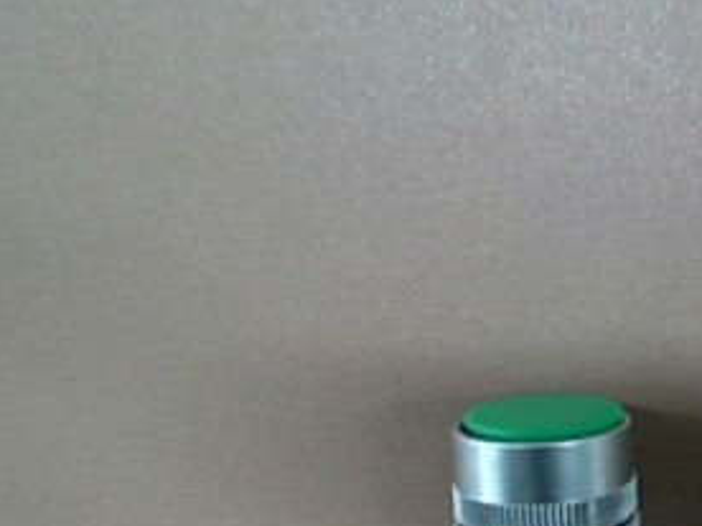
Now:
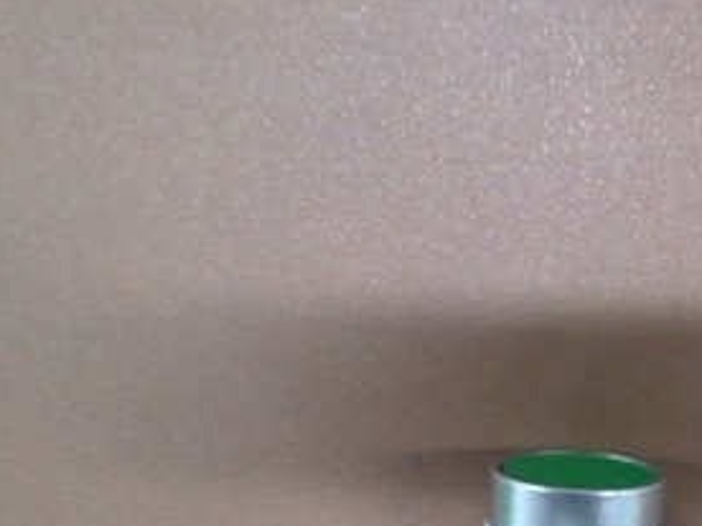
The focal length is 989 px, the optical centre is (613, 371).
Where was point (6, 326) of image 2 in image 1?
out of view
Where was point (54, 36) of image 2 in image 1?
out of view
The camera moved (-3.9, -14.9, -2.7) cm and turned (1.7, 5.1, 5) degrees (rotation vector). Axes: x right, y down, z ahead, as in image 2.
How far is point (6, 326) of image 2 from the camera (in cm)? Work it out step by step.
Same point in image 1: out of view, so can't triangulate
Estimated depth ≈ 16.1 cm
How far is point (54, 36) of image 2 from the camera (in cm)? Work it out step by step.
Same point in image 1: out of view, so can't triangulate
Estimated depth ≈ 15.4 cm
